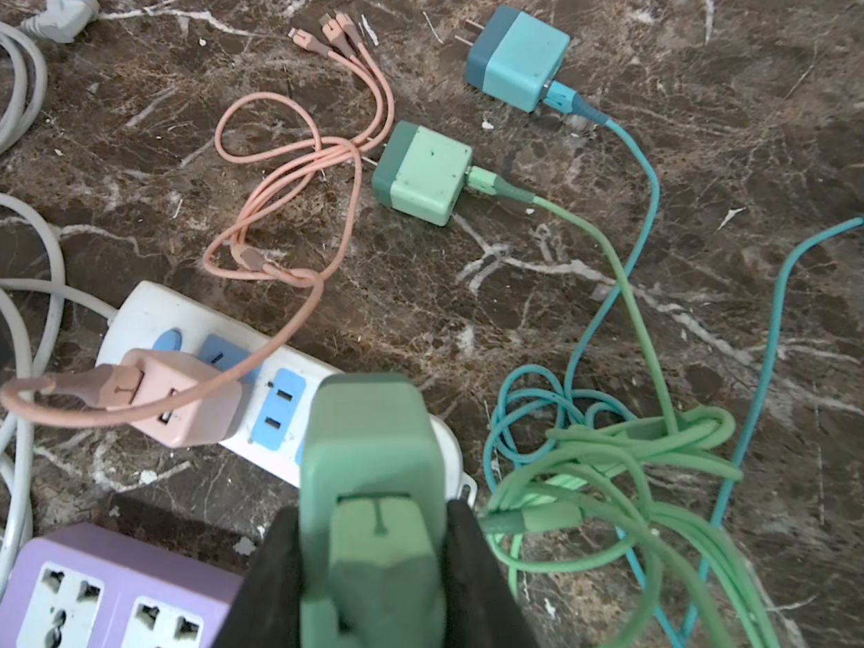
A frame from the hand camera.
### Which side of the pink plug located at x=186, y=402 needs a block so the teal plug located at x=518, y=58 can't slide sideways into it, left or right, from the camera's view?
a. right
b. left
a.

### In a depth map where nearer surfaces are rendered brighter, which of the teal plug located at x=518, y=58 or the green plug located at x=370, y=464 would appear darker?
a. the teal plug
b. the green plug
a.

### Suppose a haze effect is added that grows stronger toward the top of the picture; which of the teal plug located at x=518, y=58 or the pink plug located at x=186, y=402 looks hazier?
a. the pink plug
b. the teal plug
b.

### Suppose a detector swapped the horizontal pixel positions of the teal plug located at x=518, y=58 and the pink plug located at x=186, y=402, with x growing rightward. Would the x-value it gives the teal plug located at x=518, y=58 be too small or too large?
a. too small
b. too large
a.

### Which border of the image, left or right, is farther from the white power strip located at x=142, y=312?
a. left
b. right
b.

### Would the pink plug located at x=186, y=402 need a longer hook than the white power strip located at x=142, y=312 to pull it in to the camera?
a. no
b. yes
a.

